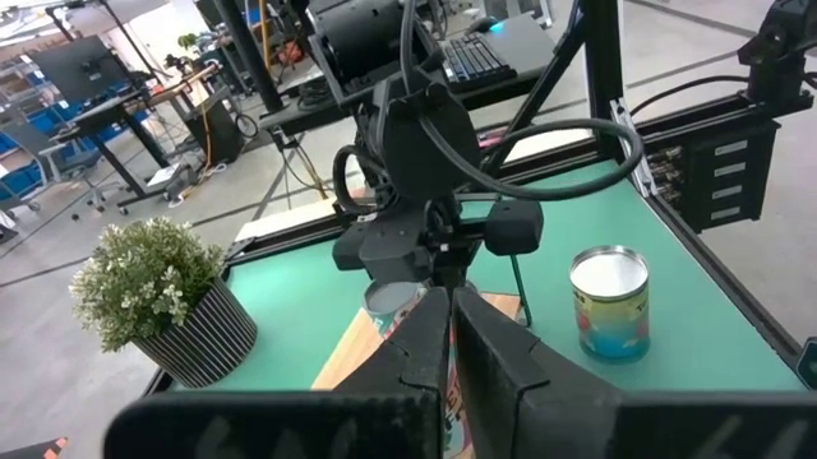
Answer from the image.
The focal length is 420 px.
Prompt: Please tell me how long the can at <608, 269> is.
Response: about 0.109 m

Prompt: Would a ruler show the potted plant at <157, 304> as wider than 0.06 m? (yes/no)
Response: yes

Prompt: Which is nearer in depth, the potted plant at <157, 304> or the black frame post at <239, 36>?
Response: the potted plant

